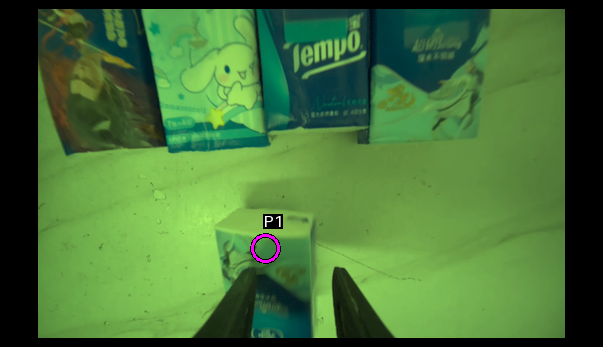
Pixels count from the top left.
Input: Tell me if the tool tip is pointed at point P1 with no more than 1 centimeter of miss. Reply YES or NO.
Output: NO.
